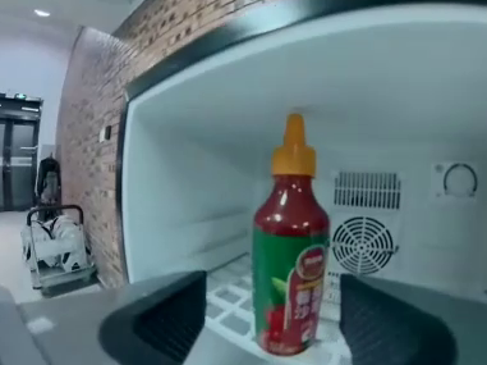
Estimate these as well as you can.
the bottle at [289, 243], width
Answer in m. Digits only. 0.048
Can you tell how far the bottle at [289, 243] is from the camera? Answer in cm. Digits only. 11.3
